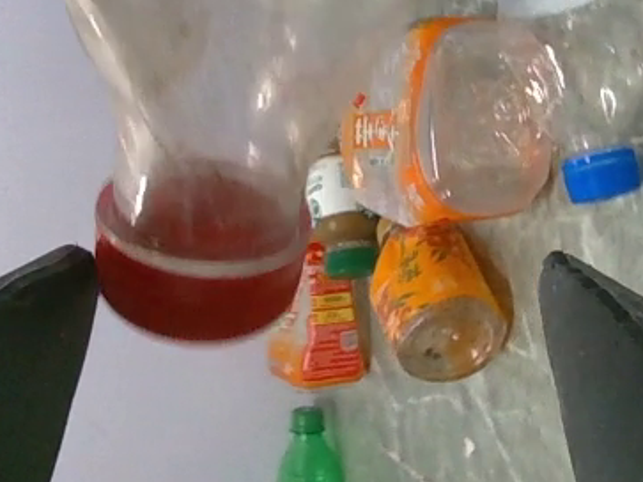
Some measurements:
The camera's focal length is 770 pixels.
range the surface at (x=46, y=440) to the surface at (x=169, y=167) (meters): 0.050
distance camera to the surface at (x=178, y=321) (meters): 0.134
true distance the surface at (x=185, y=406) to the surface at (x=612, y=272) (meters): 0.473
